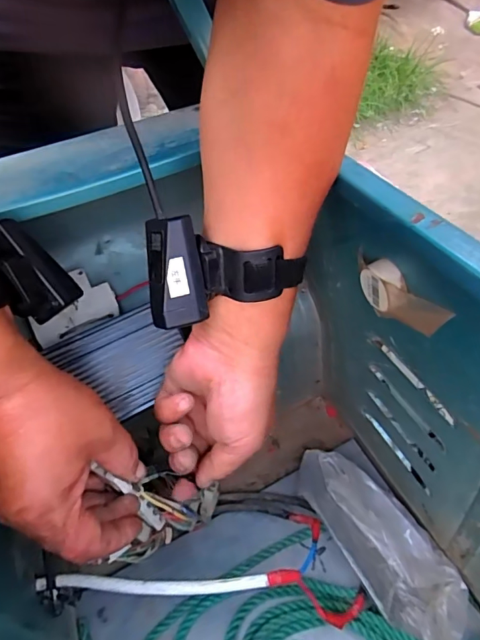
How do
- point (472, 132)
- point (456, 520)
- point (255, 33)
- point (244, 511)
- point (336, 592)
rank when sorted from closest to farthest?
point (255, 33) < point (456, 520) < point (336, 592) < point (244, 511) < point (472, 132)

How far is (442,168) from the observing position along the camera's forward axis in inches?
52.46

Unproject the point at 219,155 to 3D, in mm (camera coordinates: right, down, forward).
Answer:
(-12, -104, 269)

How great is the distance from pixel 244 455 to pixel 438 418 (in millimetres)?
150

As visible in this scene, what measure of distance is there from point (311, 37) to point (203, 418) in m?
0.277

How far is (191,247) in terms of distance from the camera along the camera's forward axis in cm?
27.8

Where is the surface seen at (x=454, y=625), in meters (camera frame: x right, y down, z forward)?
(0.169, 0.236, 0.360)

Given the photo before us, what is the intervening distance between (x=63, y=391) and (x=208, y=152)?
6.91 inches

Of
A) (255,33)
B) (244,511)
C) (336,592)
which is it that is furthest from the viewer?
(244,511)

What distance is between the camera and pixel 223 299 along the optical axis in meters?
0.306

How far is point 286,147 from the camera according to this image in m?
0.249

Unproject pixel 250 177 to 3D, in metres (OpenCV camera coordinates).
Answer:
(0.006, -0.088, 0.264)

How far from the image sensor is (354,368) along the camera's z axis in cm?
44.4

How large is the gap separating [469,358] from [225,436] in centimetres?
17.2

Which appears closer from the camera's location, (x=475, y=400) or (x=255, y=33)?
(x=255, y=33)

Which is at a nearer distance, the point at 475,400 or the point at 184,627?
the point at 475,400

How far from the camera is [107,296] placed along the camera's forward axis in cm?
43.1

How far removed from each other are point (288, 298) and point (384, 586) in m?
0.278

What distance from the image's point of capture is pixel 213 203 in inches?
11.23

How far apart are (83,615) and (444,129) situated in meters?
1.734

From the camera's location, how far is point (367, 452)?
1.638 ft

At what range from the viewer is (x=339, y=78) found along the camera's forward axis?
0.769 feet

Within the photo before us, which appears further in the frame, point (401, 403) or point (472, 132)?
point (472, 132)
